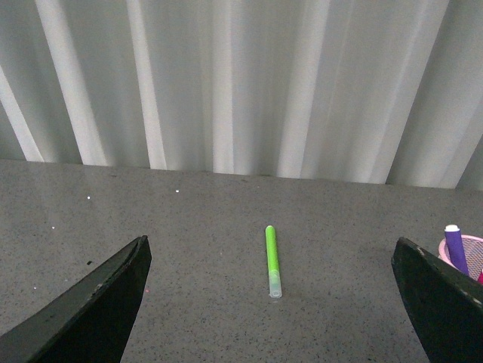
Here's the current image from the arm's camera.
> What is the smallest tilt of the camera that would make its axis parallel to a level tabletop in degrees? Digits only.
31
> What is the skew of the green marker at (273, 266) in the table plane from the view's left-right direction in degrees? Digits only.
89
